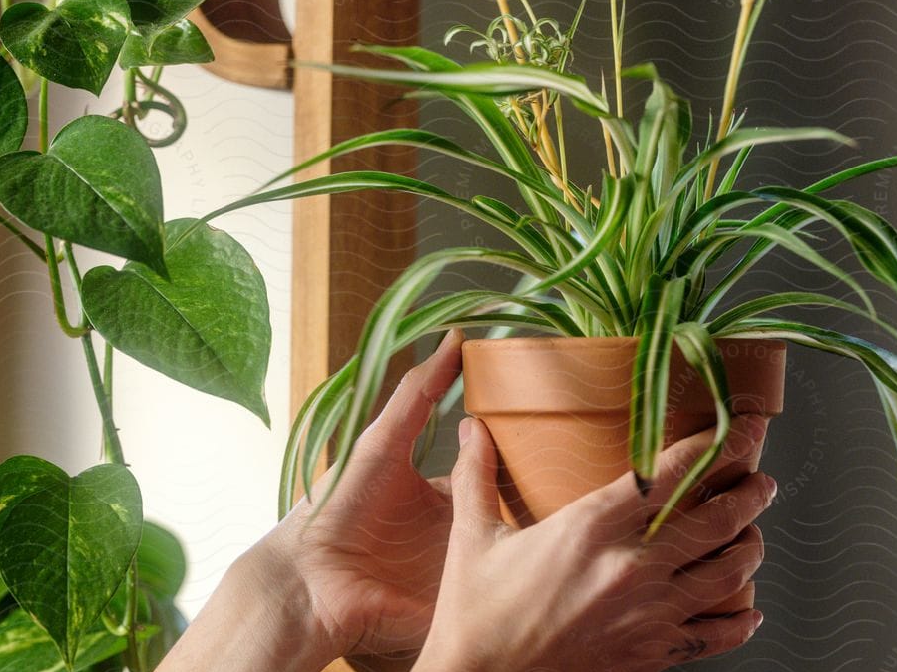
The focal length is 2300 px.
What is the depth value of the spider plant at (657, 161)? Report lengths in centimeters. About 89.3 centimeters from the camera.
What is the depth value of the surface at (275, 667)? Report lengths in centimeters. About 95.0 centimeters from the camera.
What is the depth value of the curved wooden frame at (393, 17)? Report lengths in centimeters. About 107.6 centimeters from the camera.
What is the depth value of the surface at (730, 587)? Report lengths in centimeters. About 91.3 centimeters from the camera.
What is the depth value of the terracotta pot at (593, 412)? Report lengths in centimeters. About 89.6 centimeters from the camera.
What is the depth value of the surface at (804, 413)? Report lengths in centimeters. About 102.2 centimeters from the camera.
